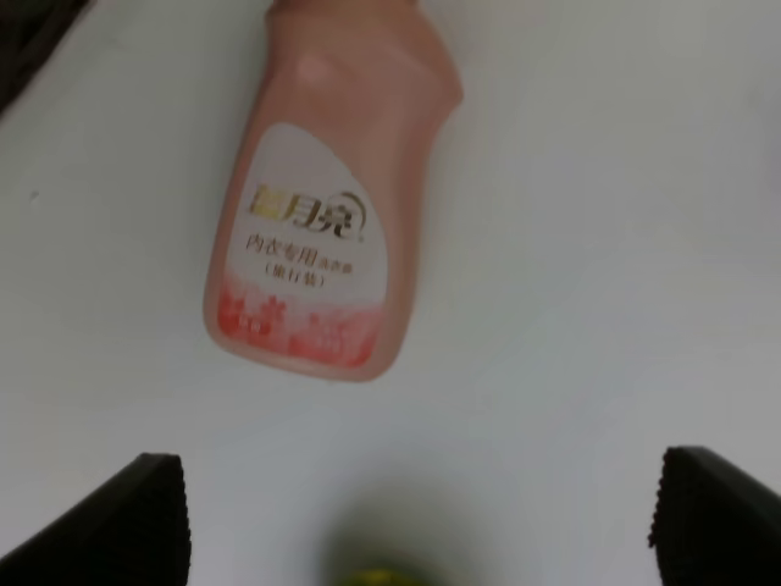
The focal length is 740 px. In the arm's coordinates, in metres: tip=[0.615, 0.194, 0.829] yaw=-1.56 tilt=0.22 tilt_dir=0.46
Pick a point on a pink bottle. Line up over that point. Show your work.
Pink bottle: at (310, 286)
Where the gripper would land: (437, 346)
Gap right in the image ≈ -0.029 m
Gap up in the image ≈ 0.022 m
Image right, in the arm's axes = (cos(yaw), sin(yaw)) = (cos(-1.56), sin(-1.56)) = (0.011, -1.000)
Image up, in the arm's axes = (-sin(yaw), cos(yaw)) = (1.000, 0.011)
Move = gap right · image right + gap up · image up = -0.029 · (0.011, -1.000) + 0.022 · (1.000, 0.011) = (0.022, 0.029) m
Goal = tip + move = (0.615, 0.194) + (0.022, 0.029) = (0.637, 0.223) m
Length of the move = √(0.022² + 0.029²) = 0.036 m
Lined up before moving (within 0.02 m)? 0.036 ≥ 0.02, so no
